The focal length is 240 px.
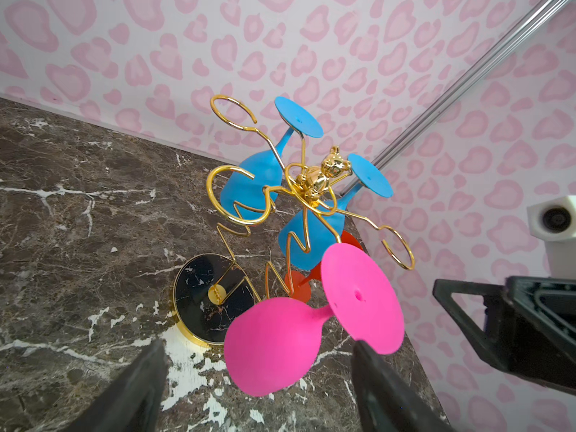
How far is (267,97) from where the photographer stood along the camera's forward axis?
24.16 inches

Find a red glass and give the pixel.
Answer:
(297, 290)

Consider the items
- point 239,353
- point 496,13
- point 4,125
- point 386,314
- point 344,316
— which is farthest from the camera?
point 496,13

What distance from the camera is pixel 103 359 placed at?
0.294 meters

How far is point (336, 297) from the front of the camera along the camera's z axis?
16.8 cm

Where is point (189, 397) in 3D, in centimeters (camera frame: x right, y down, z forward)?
(-14.3, 24.5, 33.3)

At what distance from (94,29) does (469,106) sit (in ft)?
3.065

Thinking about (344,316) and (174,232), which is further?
(174,232)

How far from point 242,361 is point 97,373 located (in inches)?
8.36

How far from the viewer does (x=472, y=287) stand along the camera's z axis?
9.15 inches

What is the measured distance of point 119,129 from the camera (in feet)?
1.690

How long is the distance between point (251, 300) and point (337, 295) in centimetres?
32.0

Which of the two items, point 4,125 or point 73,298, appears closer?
point 73,298

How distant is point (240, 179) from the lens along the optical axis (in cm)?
35.0

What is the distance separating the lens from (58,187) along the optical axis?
1.214 feet

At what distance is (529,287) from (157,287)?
1.421ft

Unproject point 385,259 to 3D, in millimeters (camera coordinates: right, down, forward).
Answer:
(328, 141, 888)

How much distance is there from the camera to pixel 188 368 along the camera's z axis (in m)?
0.351

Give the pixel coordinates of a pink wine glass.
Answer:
(271, 351)
